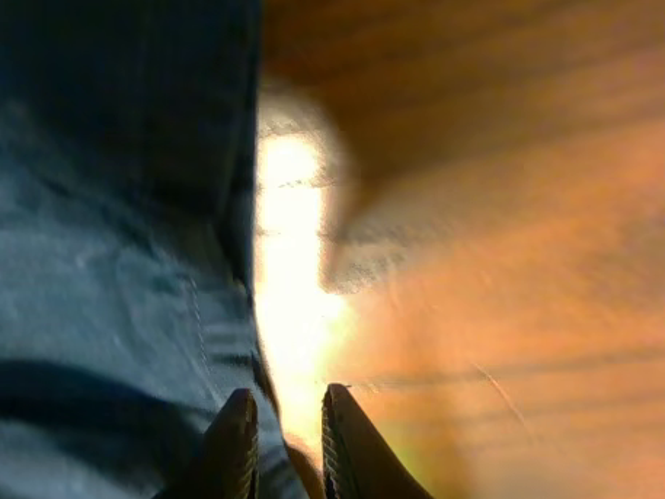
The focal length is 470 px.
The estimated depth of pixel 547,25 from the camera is 76 millimetres.
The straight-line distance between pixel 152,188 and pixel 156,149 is 8 millimetres.
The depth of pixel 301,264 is 102 millimetres.
